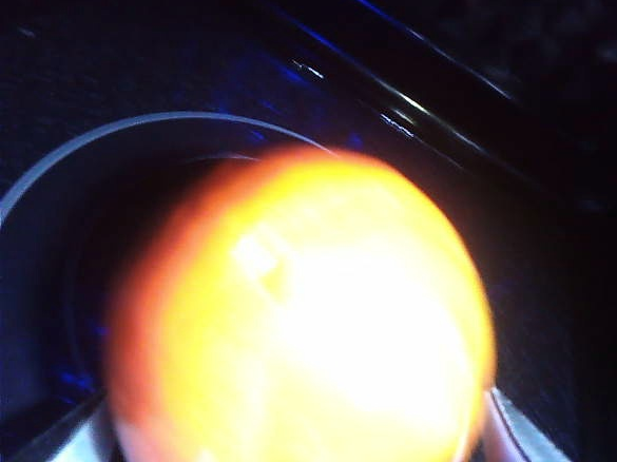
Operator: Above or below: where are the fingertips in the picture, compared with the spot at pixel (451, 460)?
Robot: In the picture, the fingertips are above the spot at pixel (451, 460).
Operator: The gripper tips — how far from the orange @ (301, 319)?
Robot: Estimated at 2.2 cm.
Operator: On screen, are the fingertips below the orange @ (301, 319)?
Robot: Yes.
